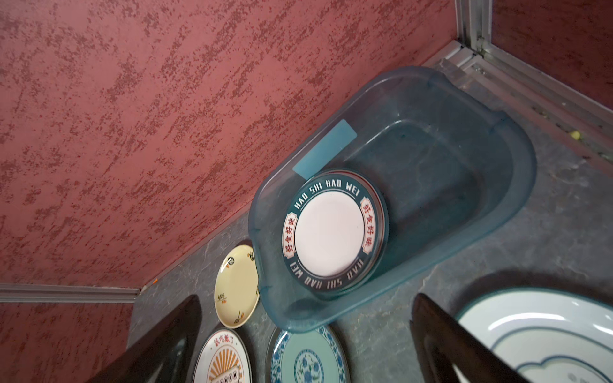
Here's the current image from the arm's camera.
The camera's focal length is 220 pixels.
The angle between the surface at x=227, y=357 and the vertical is 90 degrees.
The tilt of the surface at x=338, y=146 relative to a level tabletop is 81 degrees.
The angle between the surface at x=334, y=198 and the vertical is 83 degrees.
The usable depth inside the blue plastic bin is 0.085 meters.
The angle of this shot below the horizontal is 48 degrees.
